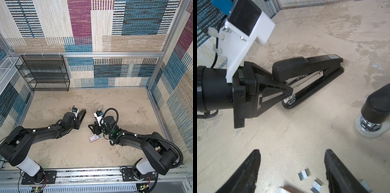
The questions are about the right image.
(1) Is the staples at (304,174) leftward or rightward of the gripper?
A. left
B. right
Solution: B.
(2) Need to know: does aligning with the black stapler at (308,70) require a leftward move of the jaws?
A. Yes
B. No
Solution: B.
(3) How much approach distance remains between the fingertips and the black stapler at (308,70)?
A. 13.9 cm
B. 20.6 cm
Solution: A.
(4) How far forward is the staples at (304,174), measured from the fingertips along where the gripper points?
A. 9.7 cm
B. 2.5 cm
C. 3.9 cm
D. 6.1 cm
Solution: C.
